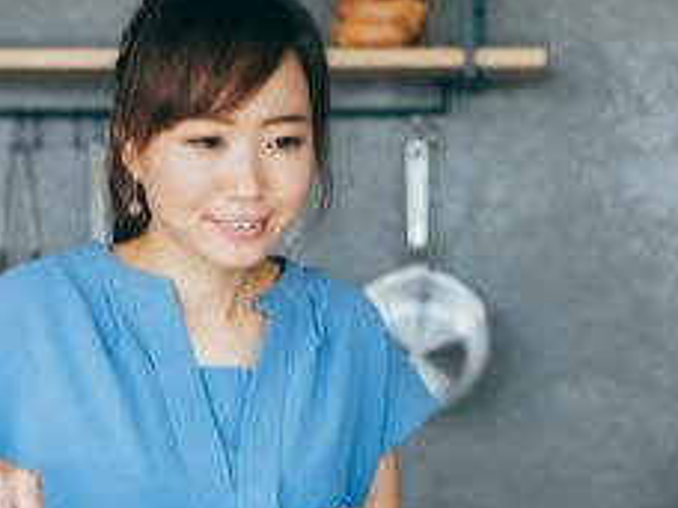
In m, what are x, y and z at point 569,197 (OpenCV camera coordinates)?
(0.38, -0.09, 3.27)

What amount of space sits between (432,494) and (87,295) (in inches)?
61.7

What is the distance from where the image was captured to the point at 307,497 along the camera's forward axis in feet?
5.86

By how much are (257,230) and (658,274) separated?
1632 mm

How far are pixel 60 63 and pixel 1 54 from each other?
0.09m

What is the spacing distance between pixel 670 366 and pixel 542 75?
520mm

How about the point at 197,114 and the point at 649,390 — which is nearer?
the point at 197,114

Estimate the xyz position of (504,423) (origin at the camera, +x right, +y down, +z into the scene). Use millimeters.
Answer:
(272, 280, 3270)

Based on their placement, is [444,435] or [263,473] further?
[444,435]

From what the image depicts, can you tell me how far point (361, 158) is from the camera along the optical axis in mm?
3309

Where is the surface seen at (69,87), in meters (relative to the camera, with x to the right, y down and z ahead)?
(-0.44, -0.27, 3.37)

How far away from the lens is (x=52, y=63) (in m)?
3.12

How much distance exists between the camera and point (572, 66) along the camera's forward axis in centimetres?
327

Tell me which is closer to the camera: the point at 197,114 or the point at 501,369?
the point at 197,114

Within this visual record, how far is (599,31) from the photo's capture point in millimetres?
3269

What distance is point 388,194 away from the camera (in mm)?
3306

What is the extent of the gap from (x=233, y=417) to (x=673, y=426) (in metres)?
1.60

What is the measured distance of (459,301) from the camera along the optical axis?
10.6 feet

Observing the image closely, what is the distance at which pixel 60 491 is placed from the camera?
173cm

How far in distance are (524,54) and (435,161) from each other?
31 centimetres

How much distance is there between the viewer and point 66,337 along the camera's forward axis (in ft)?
5.75
